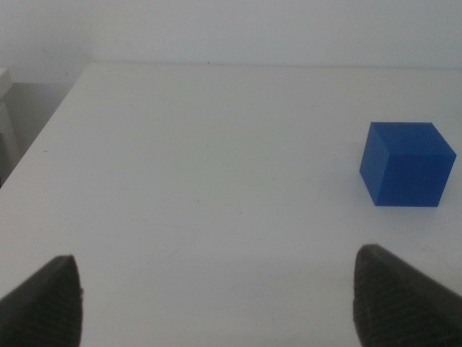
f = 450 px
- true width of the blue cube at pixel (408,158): 7.3 cm.
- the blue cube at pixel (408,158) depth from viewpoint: 33.3 cm.
